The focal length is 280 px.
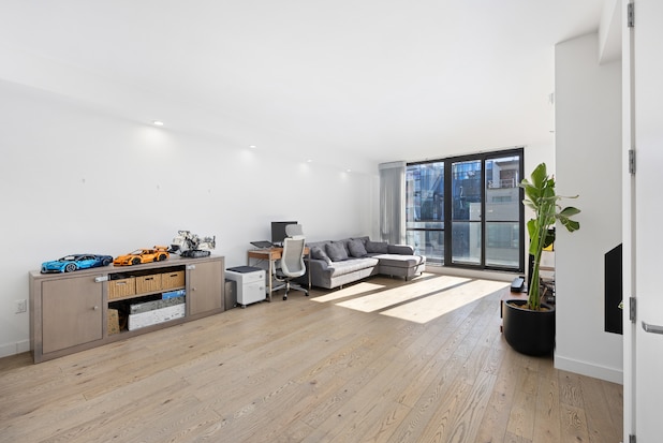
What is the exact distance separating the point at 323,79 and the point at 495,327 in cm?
343

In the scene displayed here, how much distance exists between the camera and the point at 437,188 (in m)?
6.92

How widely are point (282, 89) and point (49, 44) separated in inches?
81.0

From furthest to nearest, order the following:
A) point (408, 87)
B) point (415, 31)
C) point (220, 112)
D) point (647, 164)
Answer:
1. point (220, 112)
2. point (408, 87)
3. point (415, 31)
4. point (647, 164)

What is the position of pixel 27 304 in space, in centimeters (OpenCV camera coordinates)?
(-304, 82, 287)

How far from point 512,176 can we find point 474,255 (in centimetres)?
190

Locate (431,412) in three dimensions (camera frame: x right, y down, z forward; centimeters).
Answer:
(66, 125, 186)

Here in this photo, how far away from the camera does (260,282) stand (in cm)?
438

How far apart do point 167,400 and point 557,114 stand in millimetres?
3786

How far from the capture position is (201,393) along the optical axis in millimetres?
2104

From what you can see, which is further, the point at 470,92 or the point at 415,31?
the point at 470,92

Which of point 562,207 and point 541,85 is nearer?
point 562,207

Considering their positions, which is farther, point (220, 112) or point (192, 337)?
point (220, 112)

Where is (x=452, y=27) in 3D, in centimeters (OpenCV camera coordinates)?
(94, -151, 218)

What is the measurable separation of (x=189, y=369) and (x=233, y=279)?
1.87 meters

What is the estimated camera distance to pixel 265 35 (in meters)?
2.31

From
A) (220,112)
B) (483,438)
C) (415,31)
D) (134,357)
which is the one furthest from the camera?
(220,112)

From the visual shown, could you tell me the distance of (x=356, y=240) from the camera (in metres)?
6.58

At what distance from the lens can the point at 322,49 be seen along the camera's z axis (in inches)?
98.3

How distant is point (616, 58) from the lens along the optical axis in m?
2.13

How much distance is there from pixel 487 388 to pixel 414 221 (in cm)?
543

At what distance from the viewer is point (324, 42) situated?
7.84 ft

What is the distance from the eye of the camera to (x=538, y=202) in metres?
2.50
